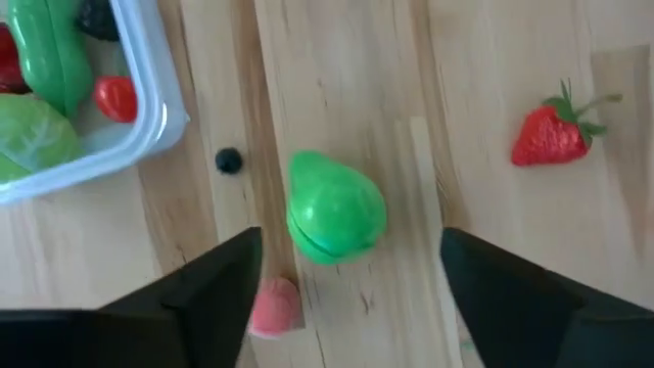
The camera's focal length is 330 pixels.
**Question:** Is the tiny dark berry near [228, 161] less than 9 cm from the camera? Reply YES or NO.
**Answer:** NO

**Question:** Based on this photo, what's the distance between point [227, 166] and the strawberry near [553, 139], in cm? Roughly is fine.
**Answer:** 18

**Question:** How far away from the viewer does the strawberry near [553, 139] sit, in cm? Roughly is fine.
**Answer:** 17

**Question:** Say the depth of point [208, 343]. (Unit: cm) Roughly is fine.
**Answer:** 7

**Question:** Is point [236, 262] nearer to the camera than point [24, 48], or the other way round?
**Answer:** point [236, 262]

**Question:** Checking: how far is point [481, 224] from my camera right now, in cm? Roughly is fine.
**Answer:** 19

